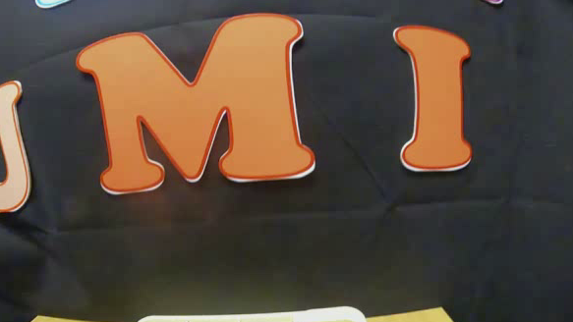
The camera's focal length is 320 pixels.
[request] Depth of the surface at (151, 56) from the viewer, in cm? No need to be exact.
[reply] About 45 centimetres from the camera.
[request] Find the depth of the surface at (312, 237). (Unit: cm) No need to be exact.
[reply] The camera is 53 centimetres from the surface at (312, 237).
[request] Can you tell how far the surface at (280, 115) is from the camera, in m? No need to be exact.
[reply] Its depth is about 0.48 metres.
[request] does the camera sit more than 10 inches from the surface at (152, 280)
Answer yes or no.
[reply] yes
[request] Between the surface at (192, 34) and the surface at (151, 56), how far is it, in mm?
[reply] Best guess: 75 millimetres.
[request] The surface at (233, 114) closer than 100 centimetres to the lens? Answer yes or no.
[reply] yes
